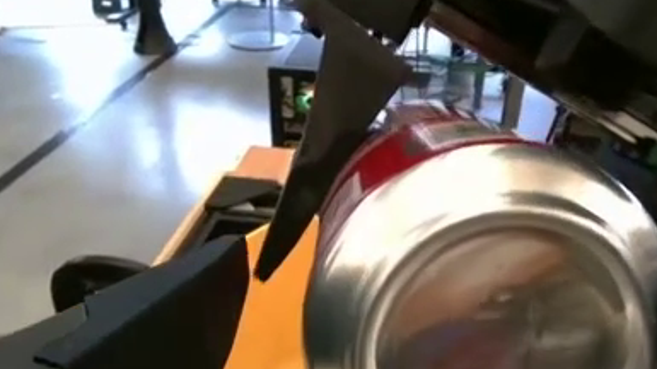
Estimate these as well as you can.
Question: How much deeper does point <227, 106> sit in the image than point <43, 246>? (Unit: centimeters)
Answer: 87

Question: Who's farther from the camera here, point <391, 241> or point <67, 5>?
Answer: point <67, 5>

Question: Distance to point <127, 146> exceeds distance to point <4, 202> by how much? (Unit: centimeters)
Answer: 34

Question: In this picture, how far from the camera is point <478, 161>? (Unit: centimeters)
Answer: 9

Question: I'm wondering how far point <227, 106> is from point <4, 202>. (Unit: centimeters)
Answer: 101

